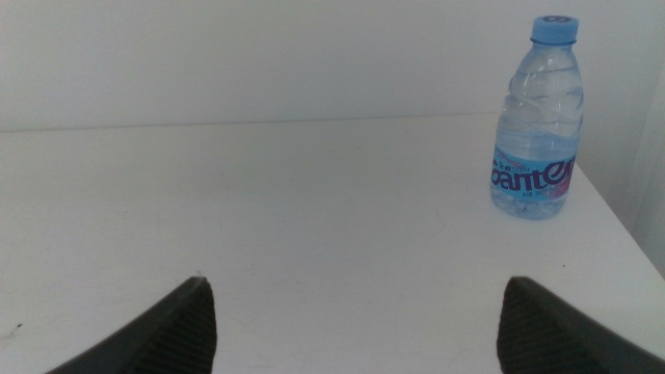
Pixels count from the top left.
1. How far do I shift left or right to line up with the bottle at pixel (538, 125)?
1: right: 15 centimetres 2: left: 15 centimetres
1
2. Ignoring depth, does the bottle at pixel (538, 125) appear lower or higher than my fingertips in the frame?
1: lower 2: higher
2
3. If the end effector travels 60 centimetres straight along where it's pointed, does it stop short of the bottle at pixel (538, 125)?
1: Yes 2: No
2
